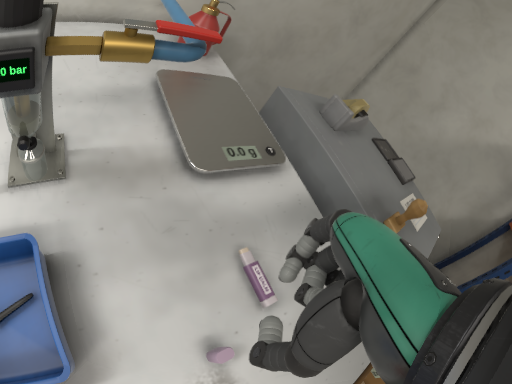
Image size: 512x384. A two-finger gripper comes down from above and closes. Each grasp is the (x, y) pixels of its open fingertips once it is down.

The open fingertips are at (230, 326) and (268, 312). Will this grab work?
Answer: No

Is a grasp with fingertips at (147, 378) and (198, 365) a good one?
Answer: No

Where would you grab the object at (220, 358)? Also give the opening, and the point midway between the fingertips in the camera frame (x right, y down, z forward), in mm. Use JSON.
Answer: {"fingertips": [[209, 338], [225, 370]], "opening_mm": 35, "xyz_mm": [-35, 150, 194]}

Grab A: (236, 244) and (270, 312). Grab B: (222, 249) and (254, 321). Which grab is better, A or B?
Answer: A

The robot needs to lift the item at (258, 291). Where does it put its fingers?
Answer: [[240, 284], [267, 271]]

